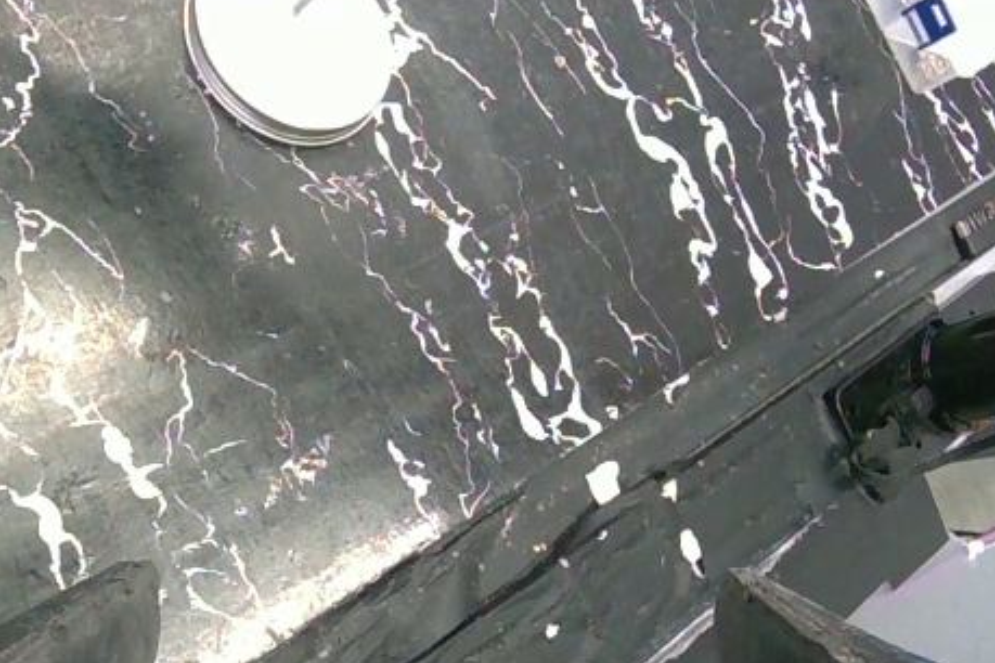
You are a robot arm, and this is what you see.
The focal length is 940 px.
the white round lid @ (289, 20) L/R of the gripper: left
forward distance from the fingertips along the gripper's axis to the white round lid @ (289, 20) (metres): 0.290
